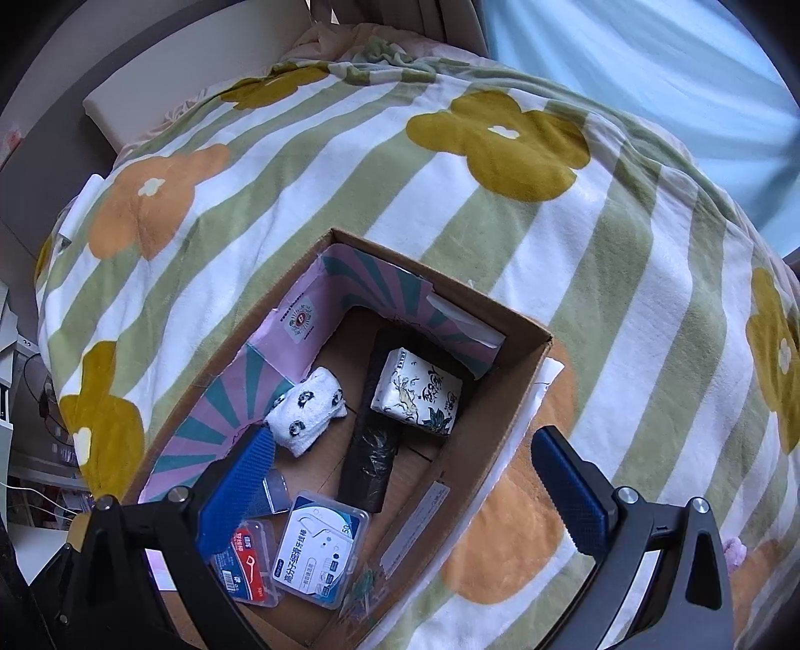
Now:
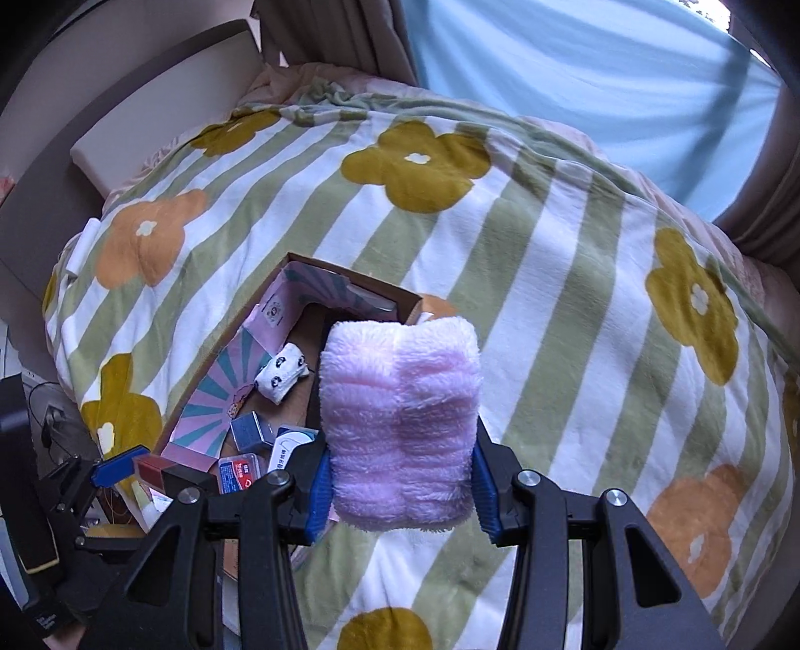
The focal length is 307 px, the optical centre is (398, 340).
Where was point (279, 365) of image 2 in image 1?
[303, 404]
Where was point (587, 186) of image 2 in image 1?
[692, 203]
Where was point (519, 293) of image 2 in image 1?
[632, 328]
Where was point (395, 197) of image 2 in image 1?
[481, 173]
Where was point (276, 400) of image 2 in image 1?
[296, 452]
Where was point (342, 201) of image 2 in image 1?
[407, 169]
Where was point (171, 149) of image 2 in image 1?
[197, 101]
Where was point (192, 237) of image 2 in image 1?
[203, 200]
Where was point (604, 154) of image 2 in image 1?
[700, 169]
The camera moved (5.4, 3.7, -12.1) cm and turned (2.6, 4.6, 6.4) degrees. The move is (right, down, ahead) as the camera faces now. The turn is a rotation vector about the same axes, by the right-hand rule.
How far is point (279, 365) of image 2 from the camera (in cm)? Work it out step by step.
Match in image 1: (303, 404)
Lens distortion: small
Corrected for the turn = (303, 404) rotated by (-2.6, -4.6, -6.4) degrees = (283, 433)
Disparity in y = 433 − 365 = 68 px
Pixels from centre = 433 − 340 = 93 px
Depth = (focal length × move down − pixels from centre × move ahead) ÷ disparity = (307 × 3.7 − 93 × (-12.1)) ÷ 68 = (1135.9 − (-1125.3)) ÷ 68 = 2261.2 ÷ 68 = 33.3 cm
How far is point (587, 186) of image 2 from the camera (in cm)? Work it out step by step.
Match in image 1: (692, 203)
Lens distortion: too large to triangulate
Depth ≈ 42.2 cm
